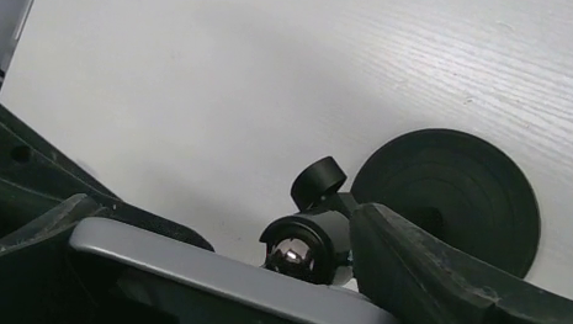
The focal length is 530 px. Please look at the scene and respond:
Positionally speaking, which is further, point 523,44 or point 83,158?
point 83,158

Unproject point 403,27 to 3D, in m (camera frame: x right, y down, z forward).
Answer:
(0.077, -0.090, 0.359)

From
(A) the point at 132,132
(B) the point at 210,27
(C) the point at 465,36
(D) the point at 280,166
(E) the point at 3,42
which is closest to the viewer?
(C) the point at 465,36

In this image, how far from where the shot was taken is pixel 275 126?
400 mm

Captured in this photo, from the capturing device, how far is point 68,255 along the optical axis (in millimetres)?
109

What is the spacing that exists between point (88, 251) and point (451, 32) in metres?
0.298

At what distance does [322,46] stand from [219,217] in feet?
0.501

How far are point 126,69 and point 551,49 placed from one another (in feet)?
1.113

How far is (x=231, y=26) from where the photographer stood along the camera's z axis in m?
0.424

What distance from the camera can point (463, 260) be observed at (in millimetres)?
103

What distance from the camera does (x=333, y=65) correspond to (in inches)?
14.98

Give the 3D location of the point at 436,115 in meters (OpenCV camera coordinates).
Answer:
(0.094, -0.030, 0.346)

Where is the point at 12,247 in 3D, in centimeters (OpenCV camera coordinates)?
(-5.2, 1.6, 9.7)

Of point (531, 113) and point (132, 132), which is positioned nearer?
point (531, 113)

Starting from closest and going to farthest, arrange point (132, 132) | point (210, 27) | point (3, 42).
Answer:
point (210, 27) → point (132, 132) → point (3, 42)

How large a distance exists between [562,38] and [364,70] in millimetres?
118

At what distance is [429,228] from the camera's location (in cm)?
33.1

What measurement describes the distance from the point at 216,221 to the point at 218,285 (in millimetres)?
320

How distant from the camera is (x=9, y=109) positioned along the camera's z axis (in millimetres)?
555

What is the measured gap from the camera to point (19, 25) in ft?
1.875

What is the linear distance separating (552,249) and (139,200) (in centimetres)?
31.4

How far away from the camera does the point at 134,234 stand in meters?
0.106
